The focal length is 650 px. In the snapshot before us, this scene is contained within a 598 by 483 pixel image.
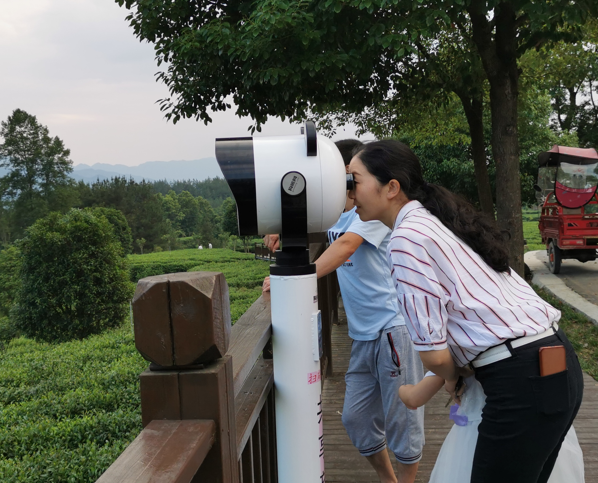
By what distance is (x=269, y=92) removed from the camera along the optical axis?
8.80 metres

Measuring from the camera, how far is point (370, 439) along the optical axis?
2.98 meters

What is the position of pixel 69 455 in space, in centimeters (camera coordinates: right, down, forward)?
(-142, 132, 400)

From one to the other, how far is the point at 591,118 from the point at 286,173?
2493 cm

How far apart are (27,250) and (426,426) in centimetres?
1626

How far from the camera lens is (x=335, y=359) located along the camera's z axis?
246 inches

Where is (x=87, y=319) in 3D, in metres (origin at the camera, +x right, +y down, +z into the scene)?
(-5.97, 2.19, 18.17)

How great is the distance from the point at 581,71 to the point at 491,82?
38.2ft

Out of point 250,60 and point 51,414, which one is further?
point 250,60

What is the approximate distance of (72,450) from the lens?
412 centimetres

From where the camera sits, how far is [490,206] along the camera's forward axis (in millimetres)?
11112

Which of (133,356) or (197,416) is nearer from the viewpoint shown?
(197,416)

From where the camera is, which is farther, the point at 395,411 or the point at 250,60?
the point at 250,60

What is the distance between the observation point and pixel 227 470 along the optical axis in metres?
1.34

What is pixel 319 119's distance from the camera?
571 inches

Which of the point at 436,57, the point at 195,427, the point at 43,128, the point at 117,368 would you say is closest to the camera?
the point at 195,427

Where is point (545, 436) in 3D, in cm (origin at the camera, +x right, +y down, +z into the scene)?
(67, 53, 182)

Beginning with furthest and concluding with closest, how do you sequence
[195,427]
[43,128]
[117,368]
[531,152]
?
[43,128], [531,152], [117,368], [195,427]

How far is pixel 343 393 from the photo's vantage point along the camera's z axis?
5080mm

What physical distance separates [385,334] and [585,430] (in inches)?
89.6

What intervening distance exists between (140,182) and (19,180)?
14.2 meters

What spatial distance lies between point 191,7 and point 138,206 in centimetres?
6134

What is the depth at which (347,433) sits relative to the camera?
3.75m
